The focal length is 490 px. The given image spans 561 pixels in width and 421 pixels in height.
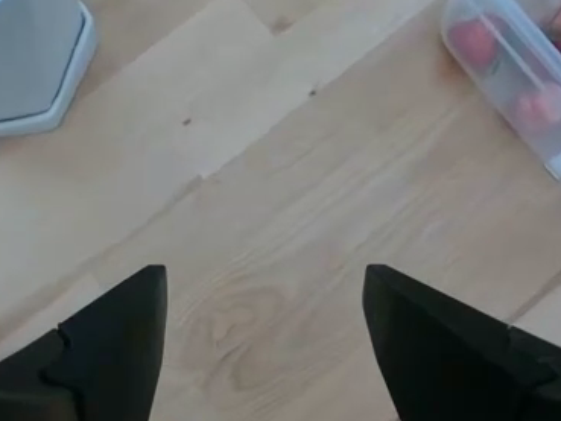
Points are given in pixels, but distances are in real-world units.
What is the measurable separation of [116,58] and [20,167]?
0.314ft

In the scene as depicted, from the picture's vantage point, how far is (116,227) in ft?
1.00

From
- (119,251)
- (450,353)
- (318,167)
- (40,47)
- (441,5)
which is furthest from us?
(441,5)

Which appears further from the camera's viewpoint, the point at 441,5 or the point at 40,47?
the point at 441,5

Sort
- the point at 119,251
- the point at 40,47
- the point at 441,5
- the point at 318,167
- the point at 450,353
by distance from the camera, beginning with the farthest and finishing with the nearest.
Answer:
the point at 441,5
the point at 318,167
the point at 119,251
the point at 40,47
the point at 450,353

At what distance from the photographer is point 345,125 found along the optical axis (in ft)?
1.08

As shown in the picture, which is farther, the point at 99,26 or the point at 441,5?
the point at 441,5

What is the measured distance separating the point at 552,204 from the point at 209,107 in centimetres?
23.2

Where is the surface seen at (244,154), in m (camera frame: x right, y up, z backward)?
(-0.024, 0.037, -0.319)

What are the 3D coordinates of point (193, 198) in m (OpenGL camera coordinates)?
(-0.056, 0.008, -0.312)

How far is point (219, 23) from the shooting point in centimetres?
32.7

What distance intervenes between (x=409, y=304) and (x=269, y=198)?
0.767 feet

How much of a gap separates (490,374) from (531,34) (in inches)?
9.38

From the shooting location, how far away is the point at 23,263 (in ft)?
0.97

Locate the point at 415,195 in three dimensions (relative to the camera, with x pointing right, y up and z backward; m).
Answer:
(0.086, 0.010, -0.329)

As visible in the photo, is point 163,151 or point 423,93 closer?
point 163,151

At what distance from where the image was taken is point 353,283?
0.32 meters

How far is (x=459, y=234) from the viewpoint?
1.082 ft

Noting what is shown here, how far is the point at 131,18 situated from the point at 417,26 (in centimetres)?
19.3

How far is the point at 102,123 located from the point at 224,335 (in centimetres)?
15.7

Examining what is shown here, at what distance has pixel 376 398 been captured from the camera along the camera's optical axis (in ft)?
1.02

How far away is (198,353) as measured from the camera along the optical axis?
0.992 ft

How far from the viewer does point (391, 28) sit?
1.118 ft
